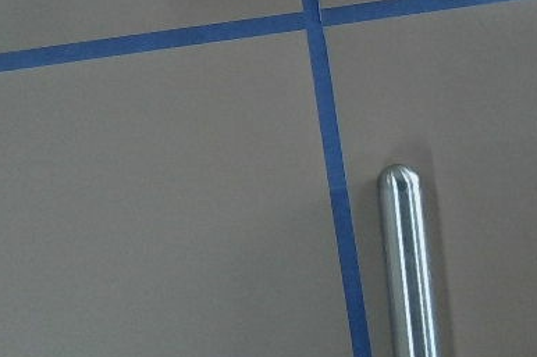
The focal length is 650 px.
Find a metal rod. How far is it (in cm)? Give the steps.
Location: (413, 317)
Edges: (390, 296), (432, 291)
Size in pixels = √((432 - 390)² + (296 - 291)²) = 42 px
Physical size ≈ 2.2 cm
Depth = focal length · physical size / size in pixels = 650 · 2.2 / 42 = 34.0 cm
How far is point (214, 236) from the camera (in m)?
0.344
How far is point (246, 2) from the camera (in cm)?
34.7
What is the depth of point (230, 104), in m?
0.345
